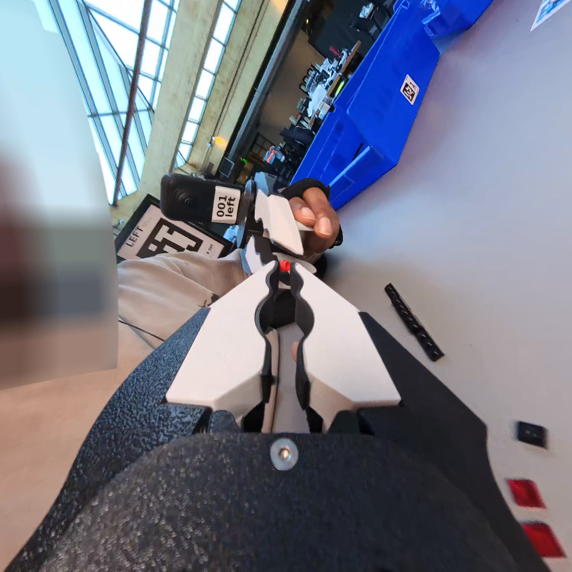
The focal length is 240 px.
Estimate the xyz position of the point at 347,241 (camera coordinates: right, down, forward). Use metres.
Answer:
(0.094, -0.068, 0.367)

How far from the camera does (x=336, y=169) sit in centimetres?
53.7

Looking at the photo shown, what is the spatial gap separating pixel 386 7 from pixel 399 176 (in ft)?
15.844

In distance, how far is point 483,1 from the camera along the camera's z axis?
0.343 meters

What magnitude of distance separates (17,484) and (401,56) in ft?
2.181

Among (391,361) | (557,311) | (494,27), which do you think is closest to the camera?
(391,361)

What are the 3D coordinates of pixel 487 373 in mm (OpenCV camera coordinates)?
(105, 45, 125)

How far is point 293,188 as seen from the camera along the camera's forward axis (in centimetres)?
21.2

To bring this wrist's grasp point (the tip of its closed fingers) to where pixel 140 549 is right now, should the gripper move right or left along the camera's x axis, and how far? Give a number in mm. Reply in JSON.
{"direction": "left", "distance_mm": 23}

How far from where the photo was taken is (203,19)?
4031 mm

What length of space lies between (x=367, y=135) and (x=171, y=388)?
0.366 meters

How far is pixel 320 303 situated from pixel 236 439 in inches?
2.33

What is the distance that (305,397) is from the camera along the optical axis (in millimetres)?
77

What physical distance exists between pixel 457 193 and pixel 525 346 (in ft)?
0.488

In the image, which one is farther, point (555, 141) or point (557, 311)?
point (555, 141)

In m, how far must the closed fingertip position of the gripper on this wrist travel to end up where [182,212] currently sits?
0.155

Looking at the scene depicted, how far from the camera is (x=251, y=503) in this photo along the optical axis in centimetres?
4.3

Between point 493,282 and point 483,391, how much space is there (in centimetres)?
6.6

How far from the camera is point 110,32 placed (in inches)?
167.57

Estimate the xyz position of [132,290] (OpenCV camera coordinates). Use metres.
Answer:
(-0.227, 0.006, 0.355)

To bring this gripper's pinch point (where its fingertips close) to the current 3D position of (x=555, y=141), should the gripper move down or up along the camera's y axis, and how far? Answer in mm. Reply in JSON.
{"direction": "up", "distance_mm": 80}

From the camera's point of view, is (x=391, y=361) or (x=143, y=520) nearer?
(x=143, y=520)

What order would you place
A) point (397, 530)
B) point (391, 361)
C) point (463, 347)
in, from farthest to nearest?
point (463, 347), point (391, 361), point (397, 530)

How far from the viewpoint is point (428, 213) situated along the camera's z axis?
0.232 metres

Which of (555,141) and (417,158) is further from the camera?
(417,158)

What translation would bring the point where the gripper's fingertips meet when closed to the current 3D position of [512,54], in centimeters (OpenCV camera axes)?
(22.9, -21.9, 9.0)

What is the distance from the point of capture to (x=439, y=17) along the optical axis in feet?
1.209
